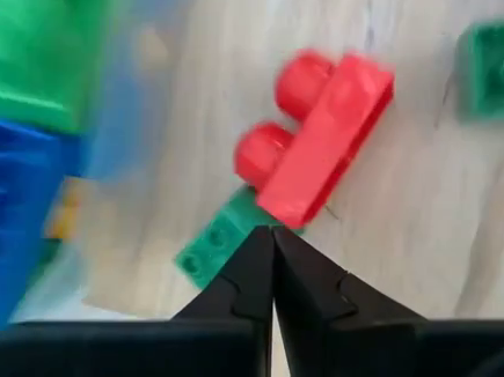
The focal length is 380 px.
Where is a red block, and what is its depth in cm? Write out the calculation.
Pixel: (334, 97)
Endpoints: (260, 205), (356, 55)
Apparent size = sqrt((356 - 260)**2 + (205 - 55)**2) = 178 px
True size ~ 6.2 cm
Depth = focal length * true size / apparent size = 380 * 6.2 / 178 = 13.2 cm
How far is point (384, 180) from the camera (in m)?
0.149
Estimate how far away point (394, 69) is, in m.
0.146
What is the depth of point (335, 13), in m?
0.152
